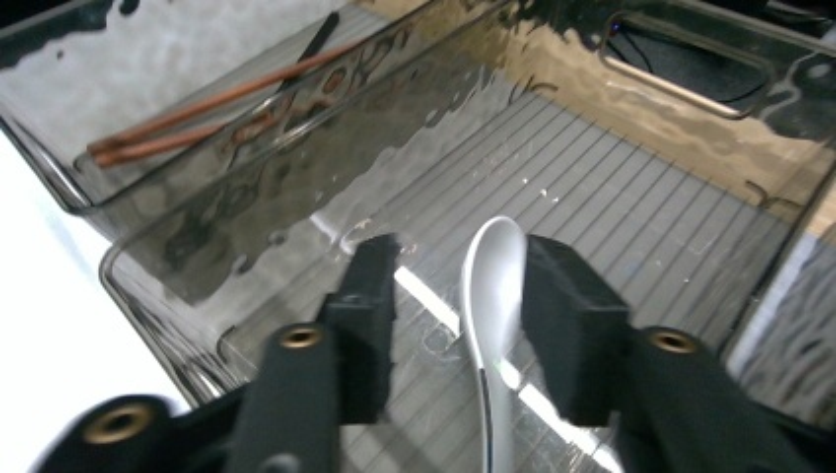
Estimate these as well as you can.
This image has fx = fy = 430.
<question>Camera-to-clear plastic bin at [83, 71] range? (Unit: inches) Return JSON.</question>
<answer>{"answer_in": 9.8}</answer>
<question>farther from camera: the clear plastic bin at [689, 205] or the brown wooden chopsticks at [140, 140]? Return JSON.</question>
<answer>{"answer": "brown wooden chopsticks"}</answer>
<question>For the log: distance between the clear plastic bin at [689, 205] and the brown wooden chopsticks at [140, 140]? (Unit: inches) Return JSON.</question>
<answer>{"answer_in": 12.7}</answer>
